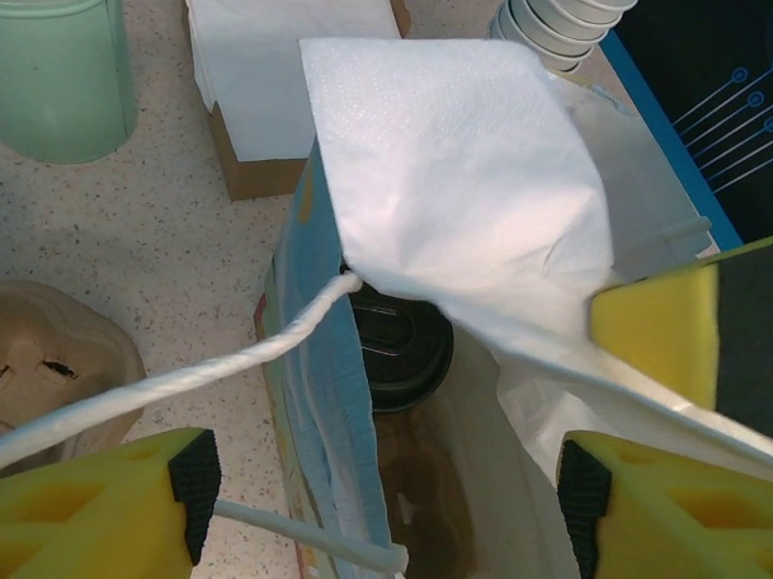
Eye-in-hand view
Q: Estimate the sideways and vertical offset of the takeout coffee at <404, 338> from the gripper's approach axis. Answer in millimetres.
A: Right by 10 mm, then down by 80 mm.
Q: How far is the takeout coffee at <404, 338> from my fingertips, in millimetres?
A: ~174 mm.
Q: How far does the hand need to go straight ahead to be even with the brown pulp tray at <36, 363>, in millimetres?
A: ~158 mm.
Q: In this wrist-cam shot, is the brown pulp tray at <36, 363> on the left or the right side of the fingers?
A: Left.
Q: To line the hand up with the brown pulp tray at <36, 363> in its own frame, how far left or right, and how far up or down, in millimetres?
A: Left by 203 mm, then down by 103 mm.
